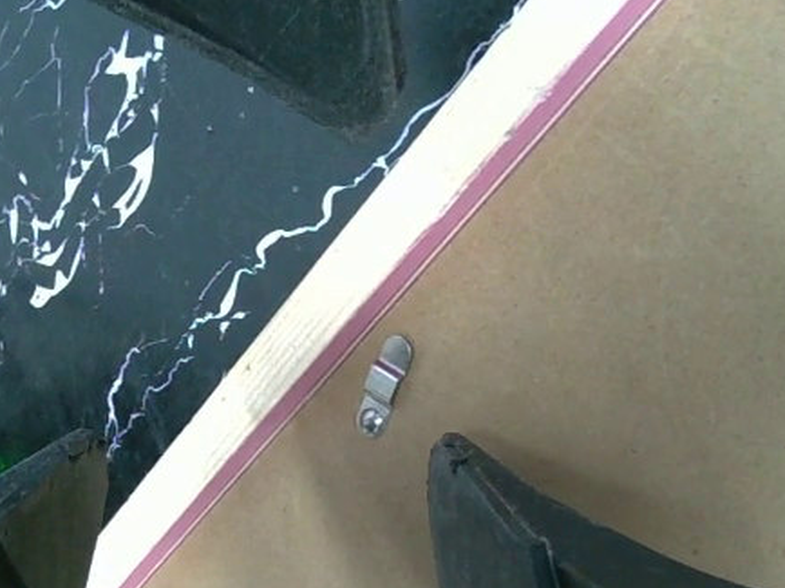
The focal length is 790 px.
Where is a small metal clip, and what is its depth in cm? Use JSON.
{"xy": [382, 382], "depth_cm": 16.8}
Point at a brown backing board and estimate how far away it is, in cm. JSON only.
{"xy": [733, 321], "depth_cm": 12.7}
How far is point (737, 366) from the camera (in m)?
0.13
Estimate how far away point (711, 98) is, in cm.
12.9
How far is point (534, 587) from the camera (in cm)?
8.3
